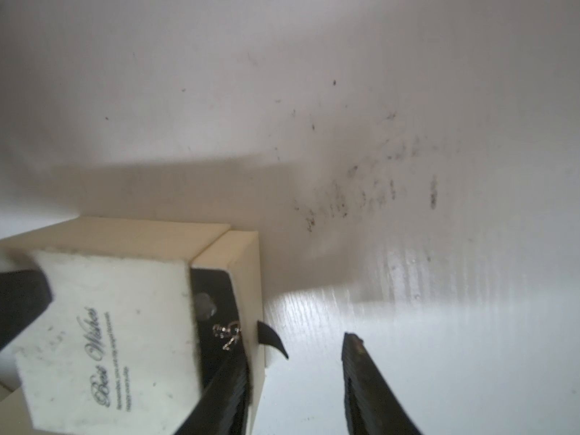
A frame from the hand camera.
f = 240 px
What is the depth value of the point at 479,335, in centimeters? approx. 10.9 centimeters
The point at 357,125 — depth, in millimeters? approx. 96 millimeters
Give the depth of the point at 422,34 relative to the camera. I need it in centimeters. approx. 8.7 centimeters
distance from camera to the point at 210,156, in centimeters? approx. 10.3 centimeters
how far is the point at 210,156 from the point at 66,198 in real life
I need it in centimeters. approx. 7.4 centimeters
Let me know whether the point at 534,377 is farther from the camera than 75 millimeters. yes
